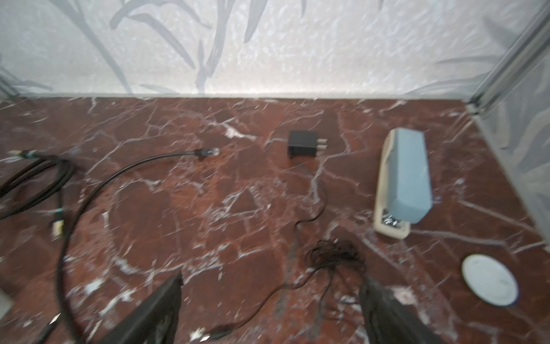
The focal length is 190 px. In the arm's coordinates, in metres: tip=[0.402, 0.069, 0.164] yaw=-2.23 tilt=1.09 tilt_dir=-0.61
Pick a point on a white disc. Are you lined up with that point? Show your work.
White disc: at (489, 279)
Going straight down, the gripper lands at: (279, 306)
Gap right in the picture ≈ 0.233 m
Gap up in the picture ≈ 0.020 m
Picture right, in the arm's axes = (cos(yaw), sin(yaw)) = (cos(-2.23), sin(-2.23)) = (-0.612, -0.790)
Picture up, in the arm's axes = (-sin(yaw), cos(yaw)) = (0.790, -0.612)
Move = gap right * picture right + gap up * picture up = 0.233 * (-0.612, -0.790) + 0.020 * (0.790, -0.612) = (-0.127, -0.196) m
Target = tip + move = (0.402, 0.069) + (-0.127, -0.196) = (0.275, -0.127) m
Length of the move = sqrt((-0.127)^2 + (-0.196)^2) = 0.234 m
Lined up (within 0.02 m)? 0.234 >= 0.02, so no
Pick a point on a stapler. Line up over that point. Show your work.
Stapler: at (403, 178)
Going straight down, the gripper lands at: (279, 306)
Gap right in the picture ≈ 0.150 m
Gap up in the picture ≈ 0.110 m
Picture right, in the arm's axes = (cos(yaw), sin(yaw)) = (cos(-2.23), sin(-2.23)) = (-0.612, -0.790)
Picture up, in the arm's axes = (-sin(yaw), cos(yaw)) = (0.790, -0.612)
Move = gap right * picture right + gap up * picture up = 0.150 * (-0.612, -0.790) + 0.110 * (0.790, -0.612) = (-0.005, -0.186) m
Target = tip + move = (0.402, 0.069) + (-0.005, -0.186) = (0.397, -0.117) m
Length of the move = sqrt((-0.005)^2 + (-0.186)^2) = 0.186 m
Lined up to begin with (within 0.02 m)? 0.186 >= 0.02, so no
